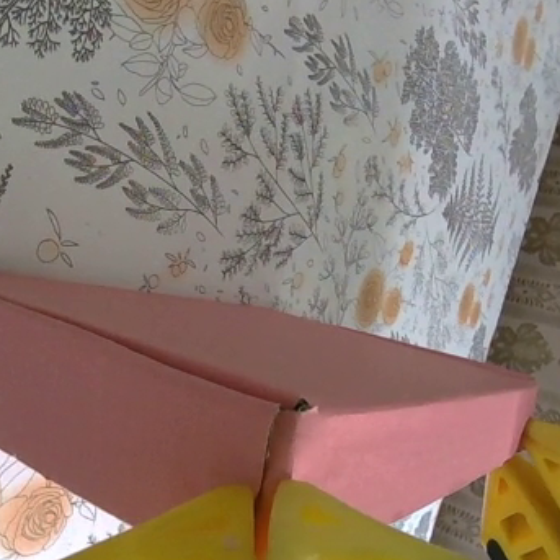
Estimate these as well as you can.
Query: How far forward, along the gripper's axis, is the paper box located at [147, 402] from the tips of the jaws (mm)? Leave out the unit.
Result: 20
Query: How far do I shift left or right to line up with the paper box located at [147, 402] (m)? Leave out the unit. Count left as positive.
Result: 0.019
